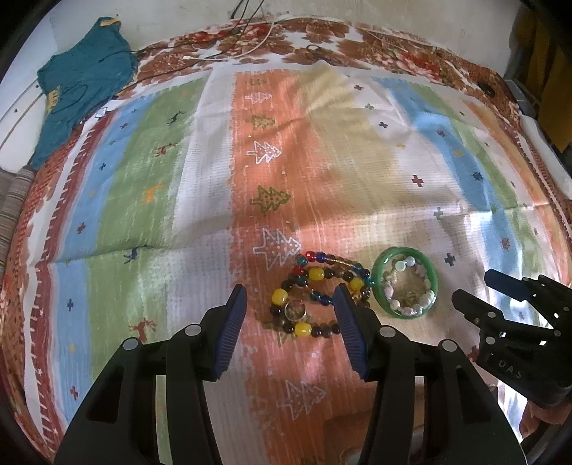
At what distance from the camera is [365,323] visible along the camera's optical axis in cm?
8.5

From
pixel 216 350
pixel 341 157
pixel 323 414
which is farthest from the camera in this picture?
pixel 341 157

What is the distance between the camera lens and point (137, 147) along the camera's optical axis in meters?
0.263

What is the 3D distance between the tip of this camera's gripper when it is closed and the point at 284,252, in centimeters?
7.1

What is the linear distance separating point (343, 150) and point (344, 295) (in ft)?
0.704

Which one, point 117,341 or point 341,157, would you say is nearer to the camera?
point 117,341

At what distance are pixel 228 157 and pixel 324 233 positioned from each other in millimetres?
149

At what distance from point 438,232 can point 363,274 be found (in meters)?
0.113

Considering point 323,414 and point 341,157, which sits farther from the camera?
point 341,157

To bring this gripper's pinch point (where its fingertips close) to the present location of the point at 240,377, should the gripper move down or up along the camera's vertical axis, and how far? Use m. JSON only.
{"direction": "down", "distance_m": 0.079}

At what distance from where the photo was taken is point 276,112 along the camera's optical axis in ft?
0.968

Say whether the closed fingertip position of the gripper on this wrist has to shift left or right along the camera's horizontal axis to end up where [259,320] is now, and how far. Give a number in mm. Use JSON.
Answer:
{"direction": "left", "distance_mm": 26}

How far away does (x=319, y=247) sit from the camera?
0.665 ft

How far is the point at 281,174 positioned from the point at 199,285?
14.9 cm

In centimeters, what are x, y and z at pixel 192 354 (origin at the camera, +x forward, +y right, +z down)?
(6.5, -3.5, 4.3)

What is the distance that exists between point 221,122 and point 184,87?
19.6 centimetres

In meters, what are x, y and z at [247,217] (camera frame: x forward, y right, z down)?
(0.217, -0.043, -0.019)

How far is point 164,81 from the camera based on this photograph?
0.369m

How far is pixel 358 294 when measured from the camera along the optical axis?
0.186 meters

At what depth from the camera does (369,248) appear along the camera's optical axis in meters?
0.208

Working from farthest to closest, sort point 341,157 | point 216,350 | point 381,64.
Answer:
point 381,64
point 341,157
point 216,350

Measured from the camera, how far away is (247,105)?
0.300 meters

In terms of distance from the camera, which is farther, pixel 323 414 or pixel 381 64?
pixel 381 64

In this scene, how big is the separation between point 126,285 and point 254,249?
0.140 meters

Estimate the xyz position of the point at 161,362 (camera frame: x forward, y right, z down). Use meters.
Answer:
(0.062, -0.048, 0.048)

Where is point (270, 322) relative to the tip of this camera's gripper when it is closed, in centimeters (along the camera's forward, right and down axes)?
(4.4, -1.6, 3.8)

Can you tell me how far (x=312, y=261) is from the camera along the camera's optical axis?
0.198m
